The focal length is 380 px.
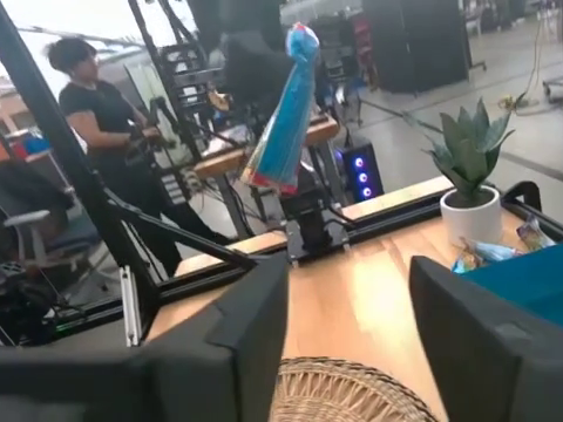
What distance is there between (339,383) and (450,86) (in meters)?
4.95

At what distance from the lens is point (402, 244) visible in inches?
27.59

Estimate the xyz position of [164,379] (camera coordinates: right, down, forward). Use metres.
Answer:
(-0.012, 0.017, 0.040)

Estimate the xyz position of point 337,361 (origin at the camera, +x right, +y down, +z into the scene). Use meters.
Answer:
(0.074, 0.198, 0.493)

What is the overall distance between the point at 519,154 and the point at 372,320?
3.02 meters

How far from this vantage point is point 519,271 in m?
0.46

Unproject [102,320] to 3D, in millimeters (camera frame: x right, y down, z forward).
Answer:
(-363, 224, 812)

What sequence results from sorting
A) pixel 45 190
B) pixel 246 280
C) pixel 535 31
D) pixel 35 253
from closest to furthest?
pixel 246 280 < pixel 35 253 < pixel 45 190 < pixel 535 31

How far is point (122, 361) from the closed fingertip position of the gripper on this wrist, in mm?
80

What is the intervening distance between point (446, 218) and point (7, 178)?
3.12m

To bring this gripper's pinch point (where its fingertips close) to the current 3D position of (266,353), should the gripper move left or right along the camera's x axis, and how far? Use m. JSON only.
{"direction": "left", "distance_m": 0.024}

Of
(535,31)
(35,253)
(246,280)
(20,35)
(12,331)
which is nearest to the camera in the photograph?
(246,280)

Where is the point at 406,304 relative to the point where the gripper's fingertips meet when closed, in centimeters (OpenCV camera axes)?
(16.6, 12.1, 44.3)

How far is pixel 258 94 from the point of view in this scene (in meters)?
0.32

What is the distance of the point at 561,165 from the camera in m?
2.48

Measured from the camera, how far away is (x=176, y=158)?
2.17 m

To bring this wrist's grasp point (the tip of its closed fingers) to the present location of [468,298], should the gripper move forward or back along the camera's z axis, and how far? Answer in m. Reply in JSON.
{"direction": "back", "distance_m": 0.034}

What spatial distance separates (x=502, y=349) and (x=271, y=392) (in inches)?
1.95

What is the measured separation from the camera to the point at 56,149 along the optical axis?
68.8 cm

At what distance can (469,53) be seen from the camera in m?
4.58

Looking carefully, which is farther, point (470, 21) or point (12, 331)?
point (470, 21)

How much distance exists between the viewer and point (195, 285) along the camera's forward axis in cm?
80.1

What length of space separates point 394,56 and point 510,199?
439.4cm

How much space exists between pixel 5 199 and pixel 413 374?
10.091 ft

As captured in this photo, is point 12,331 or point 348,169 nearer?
point 12,331

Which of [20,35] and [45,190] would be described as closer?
[20,35]

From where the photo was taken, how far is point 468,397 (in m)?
0.07
